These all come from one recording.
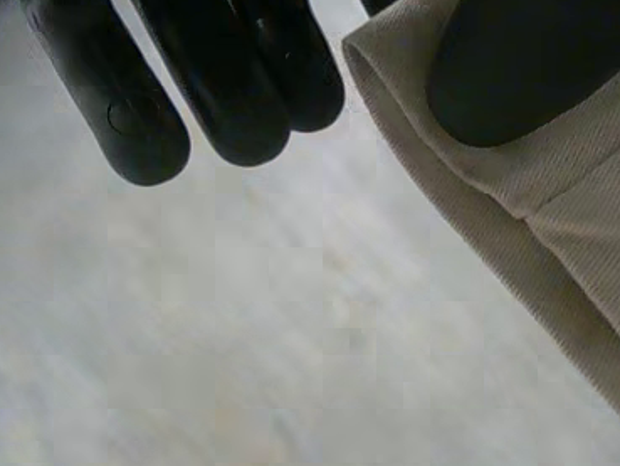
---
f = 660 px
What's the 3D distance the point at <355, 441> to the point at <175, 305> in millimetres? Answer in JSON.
{"answer_mm": 249}

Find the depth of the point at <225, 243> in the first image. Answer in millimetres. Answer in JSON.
{"answer_mm": 732}

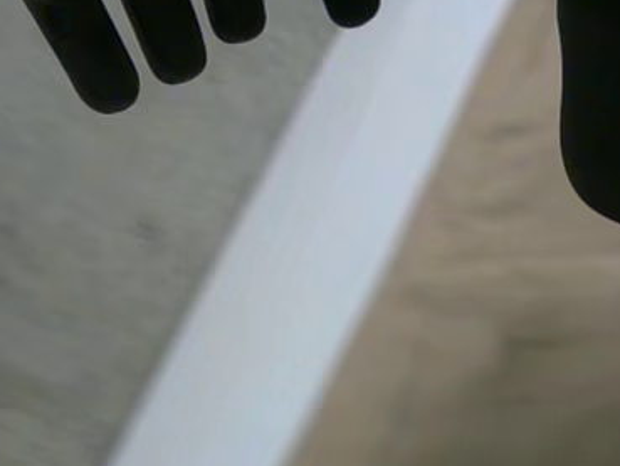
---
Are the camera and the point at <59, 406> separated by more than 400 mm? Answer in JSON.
{"answer": true}

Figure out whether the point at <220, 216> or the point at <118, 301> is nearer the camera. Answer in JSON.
{"answer": "point at <118, 301>"}

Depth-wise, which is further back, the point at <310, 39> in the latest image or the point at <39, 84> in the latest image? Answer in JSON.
{"answer": "point at <310, 39> in the latest image"}

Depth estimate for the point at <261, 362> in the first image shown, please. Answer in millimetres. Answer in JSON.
{"answer_mm": 643}

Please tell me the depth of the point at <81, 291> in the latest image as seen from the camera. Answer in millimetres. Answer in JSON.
{"answer_mm": 560}

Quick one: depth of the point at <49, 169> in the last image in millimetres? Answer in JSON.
{"answer_mm": 573}

